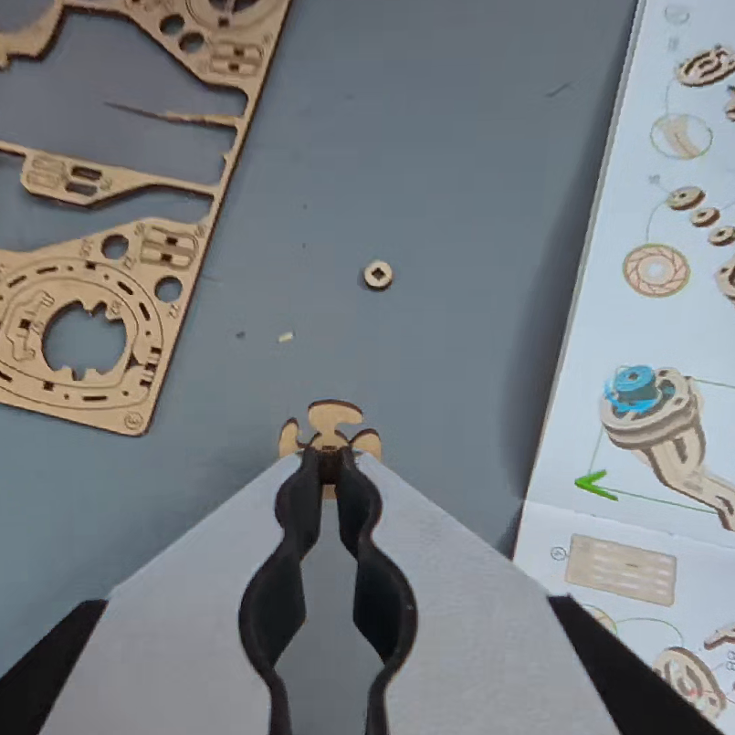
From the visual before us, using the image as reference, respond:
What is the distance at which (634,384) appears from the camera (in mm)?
172

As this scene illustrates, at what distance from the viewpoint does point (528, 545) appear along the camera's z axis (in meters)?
0.169

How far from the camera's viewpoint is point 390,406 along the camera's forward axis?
0.190 metres

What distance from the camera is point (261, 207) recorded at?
0.217 meters

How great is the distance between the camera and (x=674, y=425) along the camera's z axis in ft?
0.554

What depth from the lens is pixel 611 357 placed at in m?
0.175

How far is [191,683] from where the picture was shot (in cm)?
7.6

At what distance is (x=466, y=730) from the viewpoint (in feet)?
0.233
